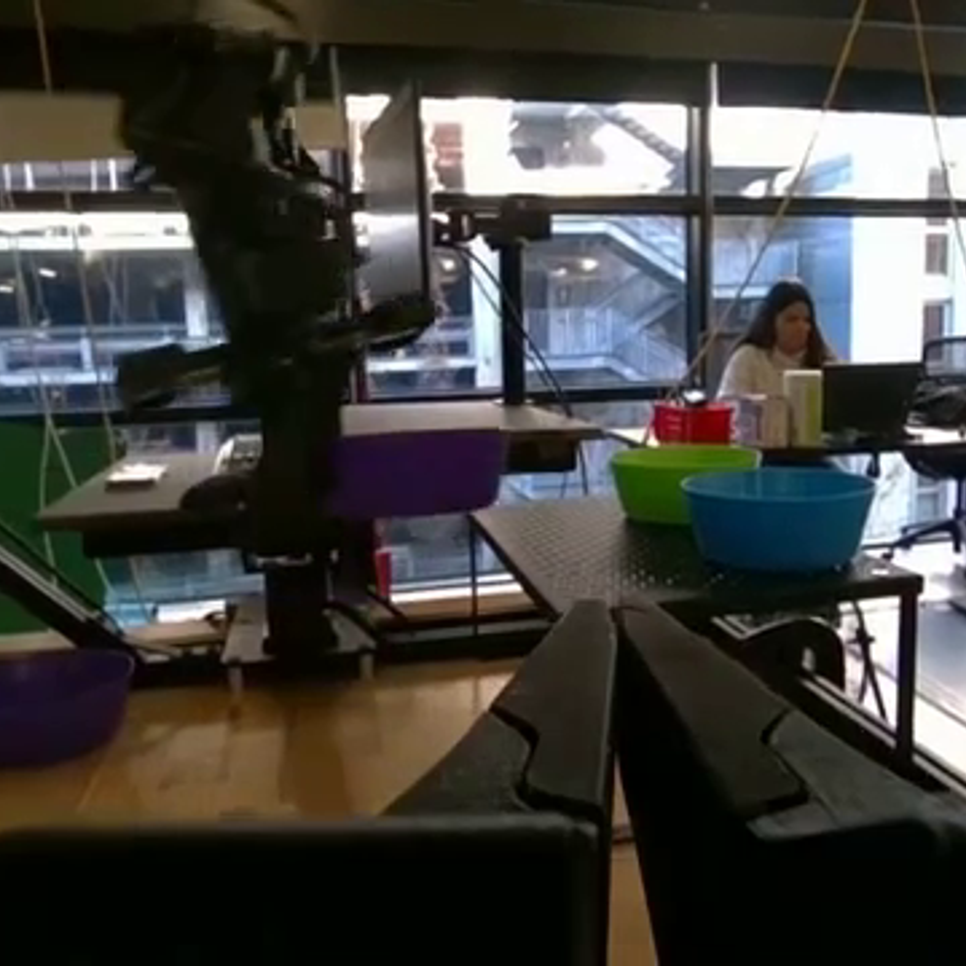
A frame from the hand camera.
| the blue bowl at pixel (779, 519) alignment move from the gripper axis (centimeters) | right 13, down 14 |
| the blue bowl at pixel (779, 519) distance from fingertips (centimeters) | 41 |
